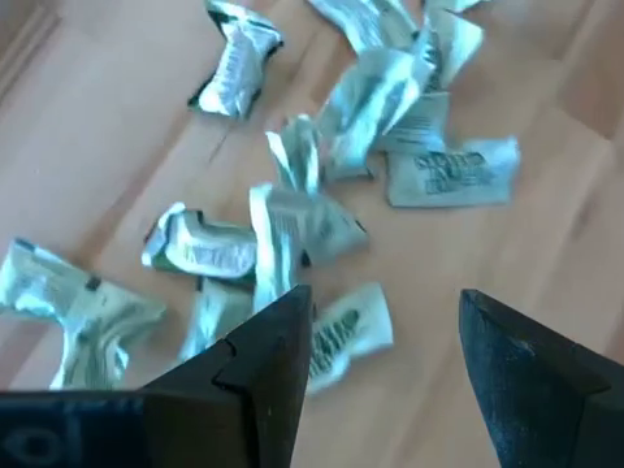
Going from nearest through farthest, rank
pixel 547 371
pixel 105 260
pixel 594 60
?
pixel 547 371, pixel 105 260, pixel 594 60

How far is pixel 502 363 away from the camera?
0.078 metres

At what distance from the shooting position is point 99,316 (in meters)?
0.165

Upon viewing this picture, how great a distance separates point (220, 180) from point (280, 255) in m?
0.046

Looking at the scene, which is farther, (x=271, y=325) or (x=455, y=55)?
(x=455, y=55)

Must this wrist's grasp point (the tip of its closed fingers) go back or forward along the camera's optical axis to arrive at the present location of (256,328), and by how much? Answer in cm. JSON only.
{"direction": "back", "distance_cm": 2.6}

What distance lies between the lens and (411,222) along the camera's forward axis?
192 mm

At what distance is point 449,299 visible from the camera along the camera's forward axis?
19.0 centimetres

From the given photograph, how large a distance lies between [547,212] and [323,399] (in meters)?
0.140

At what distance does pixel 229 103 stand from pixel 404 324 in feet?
0.403

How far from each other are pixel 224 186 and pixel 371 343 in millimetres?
93

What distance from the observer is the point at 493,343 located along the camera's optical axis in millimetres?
82

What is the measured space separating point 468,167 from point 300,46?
96 mm

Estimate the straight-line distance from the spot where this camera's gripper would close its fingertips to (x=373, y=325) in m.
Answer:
0.078

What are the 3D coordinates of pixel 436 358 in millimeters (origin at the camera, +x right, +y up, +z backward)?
(57, -57, -187)

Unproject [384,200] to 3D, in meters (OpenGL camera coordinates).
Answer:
(0.034, 0.015, -0.192)

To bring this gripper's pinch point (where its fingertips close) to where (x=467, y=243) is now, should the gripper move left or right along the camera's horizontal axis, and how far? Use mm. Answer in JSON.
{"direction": "right", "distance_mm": 52}

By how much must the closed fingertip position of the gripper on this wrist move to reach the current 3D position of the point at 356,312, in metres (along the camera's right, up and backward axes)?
(-0.001, -0.014, -0.075)

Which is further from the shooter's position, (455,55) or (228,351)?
(455,55)

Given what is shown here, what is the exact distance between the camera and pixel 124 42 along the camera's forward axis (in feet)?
0.624

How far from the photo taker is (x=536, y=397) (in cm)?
6.6

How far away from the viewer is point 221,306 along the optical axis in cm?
17.4

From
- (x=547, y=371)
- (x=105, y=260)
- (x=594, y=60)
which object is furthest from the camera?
(x=594, y=60)

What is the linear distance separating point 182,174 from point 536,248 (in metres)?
0.168

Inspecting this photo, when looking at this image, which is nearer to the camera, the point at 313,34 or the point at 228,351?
the point at 228,351

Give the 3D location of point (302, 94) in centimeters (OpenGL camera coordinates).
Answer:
(-0.4, 6.4, -19.3)

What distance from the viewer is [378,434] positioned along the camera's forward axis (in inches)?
7.13
